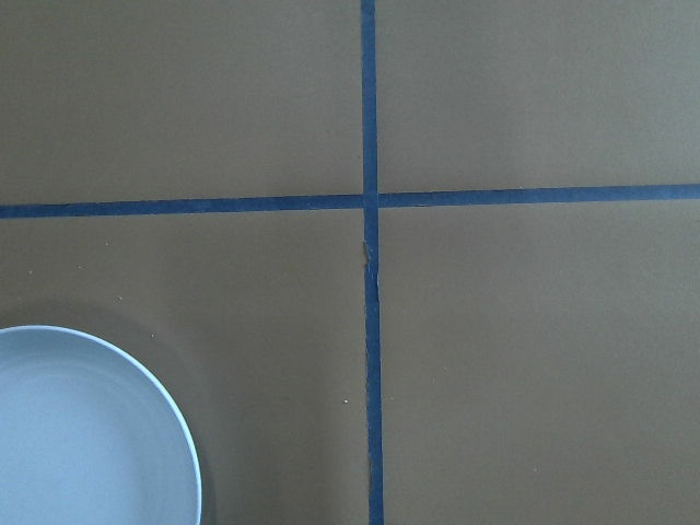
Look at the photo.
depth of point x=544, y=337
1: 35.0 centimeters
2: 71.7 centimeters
1
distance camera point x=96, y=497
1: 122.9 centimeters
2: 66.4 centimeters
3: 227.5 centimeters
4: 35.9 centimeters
4
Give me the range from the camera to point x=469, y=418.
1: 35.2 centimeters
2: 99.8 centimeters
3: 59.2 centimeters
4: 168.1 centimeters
1
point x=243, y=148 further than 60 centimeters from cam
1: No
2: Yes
1
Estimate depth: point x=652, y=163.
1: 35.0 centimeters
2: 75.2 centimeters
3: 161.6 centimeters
1
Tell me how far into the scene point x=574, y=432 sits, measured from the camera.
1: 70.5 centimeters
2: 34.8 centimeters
2
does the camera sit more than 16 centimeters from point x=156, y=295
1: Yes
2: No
1
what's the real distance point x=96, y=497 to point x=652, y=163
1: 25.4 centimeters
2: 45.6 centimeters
2
